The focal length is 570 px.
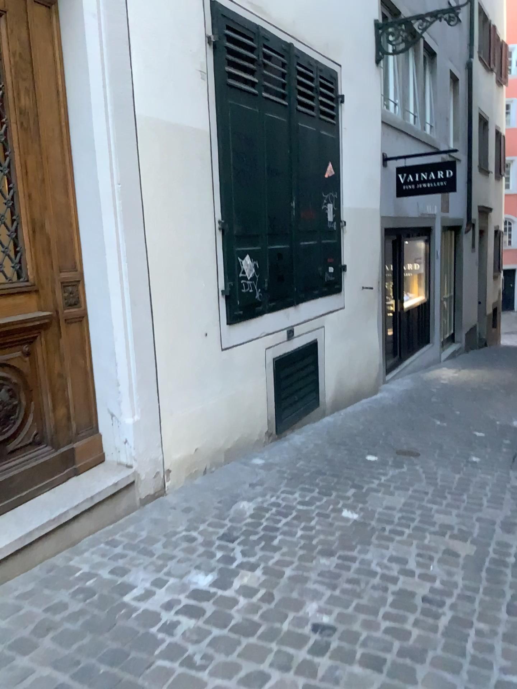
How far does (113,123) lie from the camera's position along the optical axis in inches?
113

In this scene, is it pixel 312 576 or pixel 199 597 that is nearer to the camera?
pixel 199 597

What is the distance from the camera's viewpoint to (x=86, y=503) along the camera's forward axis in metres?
2.74

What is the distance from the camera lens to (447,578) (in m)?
2.52

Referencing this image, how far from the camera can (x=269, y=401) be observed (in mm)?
4441

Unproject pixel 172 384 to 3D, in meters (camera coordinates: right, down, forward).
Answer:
(-0.49, 0.28, 3.33)

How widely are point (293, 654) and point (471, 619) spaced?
0.74 m

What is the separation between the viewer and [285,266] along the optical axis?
178 inches

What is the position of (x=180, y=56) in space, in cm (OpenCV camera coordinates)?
(-43, -158, 324)

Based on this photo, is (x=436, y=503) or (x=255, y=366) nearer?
(x=436, y=503)

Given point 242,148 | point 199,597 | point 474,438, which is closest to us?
point 199,597

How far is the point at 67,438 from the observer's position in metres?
2.96

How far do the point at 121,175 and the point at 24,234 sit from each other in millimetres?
577

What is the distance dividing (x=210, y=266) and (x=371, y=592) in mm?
2084

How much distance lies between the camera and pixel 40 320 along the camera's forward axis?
2.77 metres

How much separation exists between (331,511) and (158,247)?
1744 millimetres

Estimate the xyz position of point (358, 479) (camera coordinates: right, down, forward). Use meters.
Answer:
(0.66, 0.93, 3.74)

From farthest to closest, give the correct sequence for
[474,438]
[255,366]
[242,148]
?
[474,438] > [255,366] > [242,148]

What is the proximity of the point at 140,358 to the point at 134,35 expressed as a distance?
1.65m

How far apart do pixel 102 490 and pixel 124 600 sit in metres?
0.70

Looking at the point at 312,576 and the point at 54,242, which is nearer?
the point at 312,576

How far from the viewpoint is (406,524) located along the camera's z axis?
3.07 m

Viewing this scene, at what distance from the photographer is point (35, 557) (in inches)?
98.7
